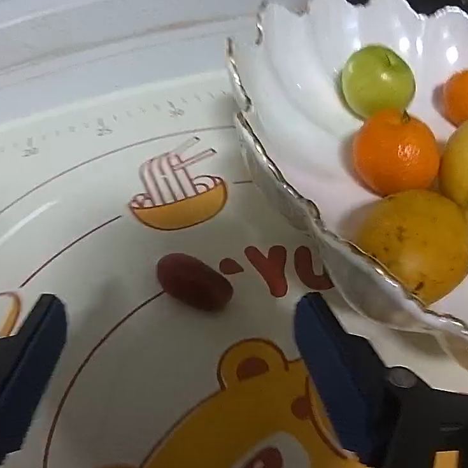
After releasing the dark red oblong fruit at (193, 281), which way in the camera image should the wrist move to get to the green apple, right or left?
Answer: right
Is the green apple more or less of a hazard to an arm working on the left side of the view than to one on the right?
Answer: less
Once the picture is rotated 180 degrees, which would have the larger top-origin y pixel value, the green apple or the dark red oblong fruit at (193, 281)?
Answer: the green apple
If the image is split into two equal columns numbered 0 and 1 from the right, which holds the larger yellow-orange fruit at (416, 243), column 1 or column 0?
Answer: column 0
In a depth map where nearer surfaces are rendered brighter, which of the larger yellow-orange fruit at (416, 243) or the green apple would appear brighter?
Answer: the larger yellow-orange fruit
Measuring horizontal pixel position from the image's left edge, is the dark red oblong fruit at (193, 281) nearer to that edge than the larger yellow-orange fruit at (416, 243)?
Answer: yes
